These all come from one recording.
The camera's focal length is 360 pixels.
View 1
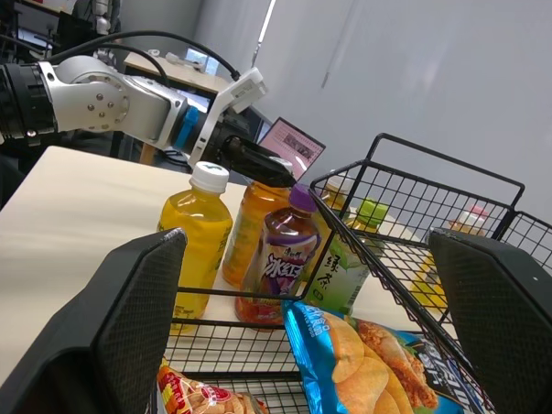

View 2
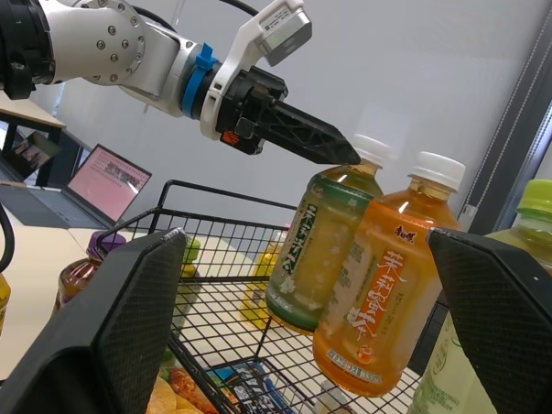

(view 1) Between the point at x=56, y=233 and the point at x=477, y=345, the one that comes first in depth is the point at x=477, y=345.
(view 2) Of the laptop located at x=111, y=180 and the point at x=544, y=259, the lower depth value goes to the point at x=544, y=259.
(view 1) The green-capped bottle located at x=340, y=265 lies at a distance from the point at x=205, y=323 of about 16.4 cm.
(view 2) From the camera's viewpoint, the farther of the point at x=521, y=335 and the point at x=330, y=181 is the point at x=330, y=181.
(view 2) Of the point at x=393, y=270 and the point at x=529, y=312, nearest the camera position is the point at x=529, y=312.
